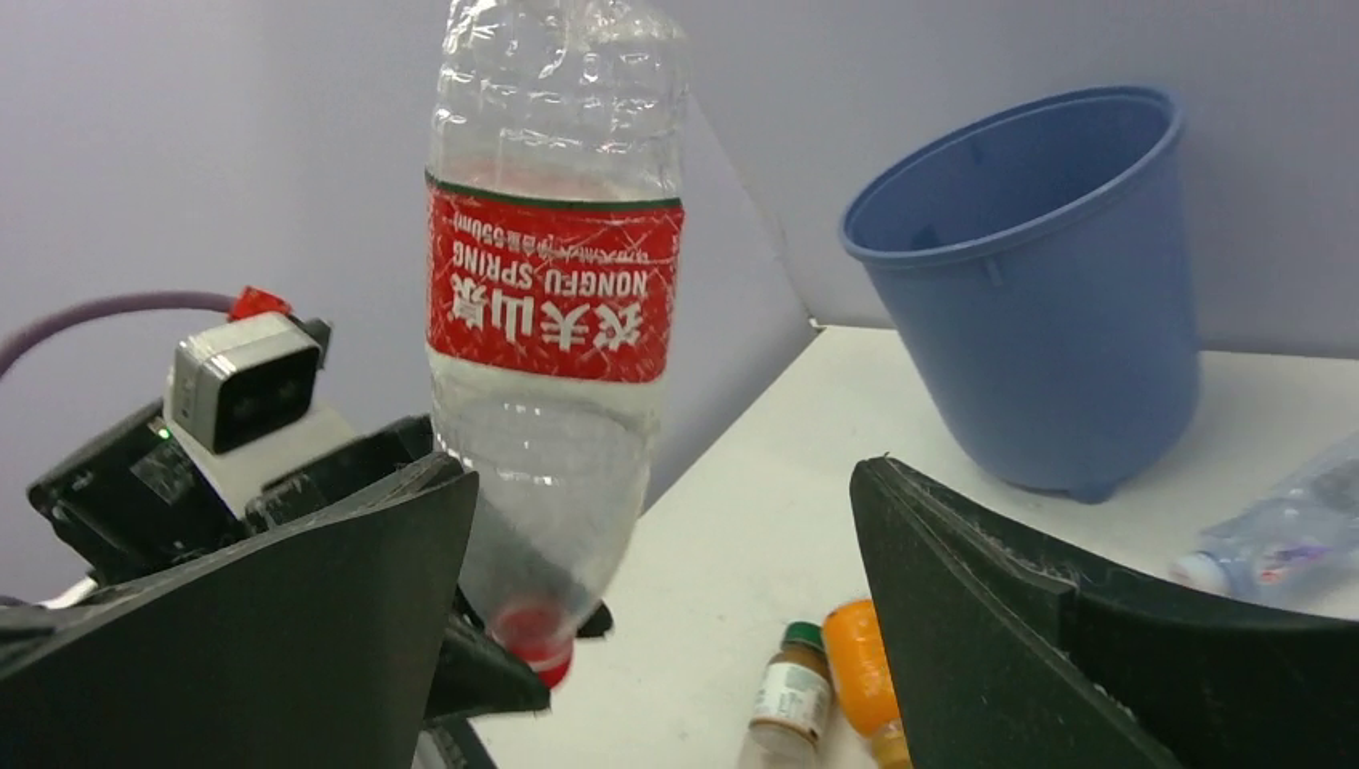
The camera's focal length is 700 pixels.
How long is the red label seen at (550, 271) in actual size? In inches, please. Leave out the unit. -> 2.5
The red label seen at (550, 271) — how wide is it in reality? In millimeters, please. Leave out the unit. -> 43
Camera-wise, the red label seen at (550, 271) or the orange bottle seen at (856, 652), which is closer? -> red label
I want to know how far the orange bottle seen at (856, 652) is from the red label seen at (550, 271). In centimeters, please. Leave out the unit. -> 43.2
